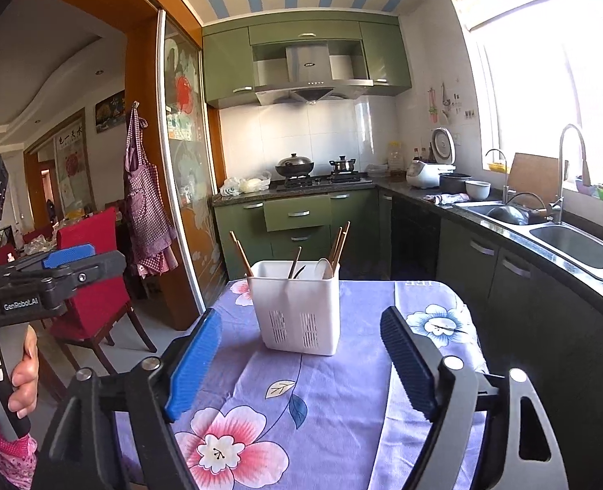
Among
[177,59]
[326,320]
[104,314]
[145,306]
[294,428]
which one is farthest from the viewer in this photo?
[145,306]

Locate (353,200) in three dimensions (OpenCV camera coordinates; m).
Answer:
(0.387, -0.330, 1.848)

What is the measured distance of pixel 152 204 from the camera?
1211mm

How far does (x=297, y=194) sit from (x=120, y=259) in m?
1.687

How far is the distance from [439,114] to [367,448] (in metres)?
2.079

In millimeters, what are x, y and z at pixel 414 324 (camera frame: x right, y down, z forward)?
(226, 157, 450)

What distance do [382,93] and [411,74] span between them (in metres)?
0.367

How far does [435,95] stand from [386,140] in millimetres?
776

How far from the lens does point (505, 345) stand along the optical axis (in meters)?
0.580

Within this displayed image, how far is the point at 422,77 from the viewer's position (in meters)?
1.592

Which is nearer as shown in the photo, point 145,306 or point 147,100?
point 147,100

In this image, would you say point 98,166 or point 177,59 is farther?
point 98,166

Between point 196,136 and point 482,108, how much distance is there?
1.983 m

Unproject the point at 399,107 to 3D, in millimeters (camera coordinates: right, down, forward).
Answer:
(953, -1342, 2070)

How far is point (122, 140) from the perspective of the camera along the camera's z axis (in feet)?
6.860

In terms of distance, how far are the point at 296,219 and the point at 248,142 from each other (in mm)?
985

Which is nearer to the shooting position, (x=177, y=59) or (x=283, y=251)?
(x=177, y=59)

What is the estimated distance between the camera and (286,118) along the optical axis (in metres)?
2.145

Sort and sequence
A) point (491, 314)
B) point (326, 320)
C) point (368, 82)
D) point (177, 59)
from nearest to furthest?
point (326, 320) → point (491, 314) → point (177, 59) → point (368, 82)

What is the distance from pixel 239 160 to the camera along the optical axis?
2239 mm

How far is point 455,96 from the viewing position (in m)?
1.304

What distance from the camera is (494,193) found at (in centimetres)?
109.9

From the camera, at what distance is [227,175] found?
7.468ft
